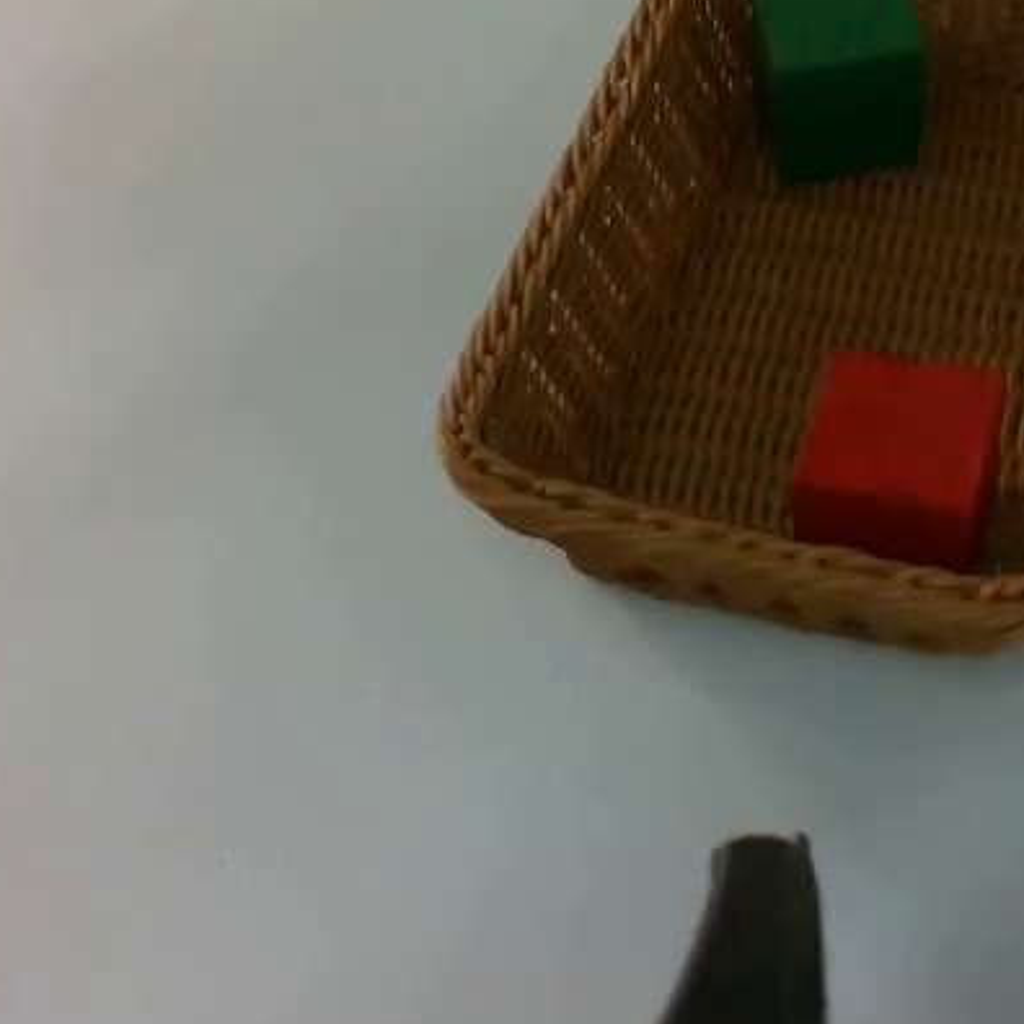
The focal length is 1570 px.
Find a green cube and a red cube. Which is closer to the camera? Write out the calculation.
Green cube: pixel (839, 34), depth: about 51.5 cm
Red cube: pixel (896, 464), depth: about 41.6 cm
Depths: 41.6 < 51.5
Closer to the camera: red cube
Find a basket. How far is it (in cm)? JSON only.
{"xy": [627, 404], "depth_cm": 50.5}
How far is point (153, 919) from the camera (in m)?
0.431
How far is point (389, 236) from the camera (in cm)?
57.4
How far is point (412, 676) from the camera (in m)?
0.467
